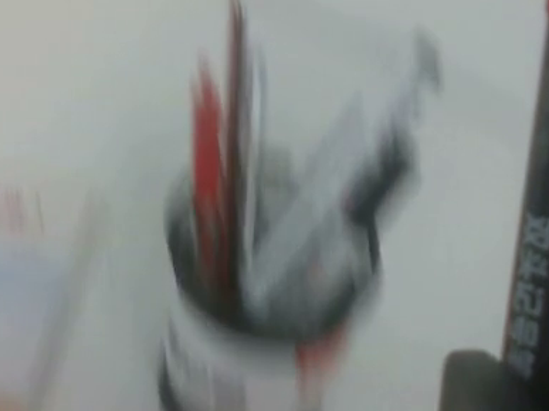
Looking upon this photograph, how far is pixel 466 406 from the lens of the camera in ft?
0.317

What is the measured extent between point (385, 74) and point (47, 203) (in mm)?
272

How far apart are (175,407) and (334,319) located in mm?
96

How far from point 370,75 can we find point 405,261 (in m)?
0.179

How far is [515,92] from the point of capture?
629mm

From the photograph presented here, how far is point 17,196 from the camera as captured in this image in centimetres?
48.2

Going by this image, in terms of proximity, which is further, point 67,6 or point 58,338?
point 67,6

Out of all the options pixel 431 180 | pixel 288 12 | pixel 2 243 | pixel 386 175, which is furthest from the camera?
pixel 288 12

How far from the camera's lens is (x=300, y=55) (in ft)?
2.072

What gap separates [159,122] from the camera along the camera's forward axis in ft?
1.804

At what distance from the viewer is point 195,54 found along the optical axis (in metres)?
0.608

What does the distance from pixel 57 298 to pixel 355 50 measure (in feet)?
1.034

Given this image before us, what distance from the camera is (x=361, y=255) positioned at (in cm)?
35.1

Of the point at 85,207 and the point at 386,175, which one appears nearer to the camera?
the point at 386,175

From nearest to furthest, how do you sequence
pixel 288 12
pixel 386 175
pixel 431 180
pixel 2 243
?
pixel 386 175 < pixel 2 243 < pixel 431 180 < pixel 288 12

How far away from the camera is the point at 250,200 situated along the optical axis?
0.358m

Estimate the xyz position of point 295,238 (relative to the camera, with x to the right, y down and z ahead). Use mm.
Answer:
(9, 14, 351)

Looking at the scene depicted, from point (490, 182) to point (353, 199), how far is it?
23.1 centimetres

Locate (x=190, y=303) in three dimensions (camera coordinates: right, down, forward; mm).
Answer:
(-35, 41, 354)

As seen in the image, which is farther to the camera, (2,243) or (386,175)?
(2,243)

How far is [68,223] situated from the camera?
18.69 inches

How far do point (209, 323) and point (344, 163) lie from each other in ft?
0.284

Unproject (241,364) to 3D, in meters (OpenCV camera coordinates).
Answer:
(-0.013, 0.066, 0.351)
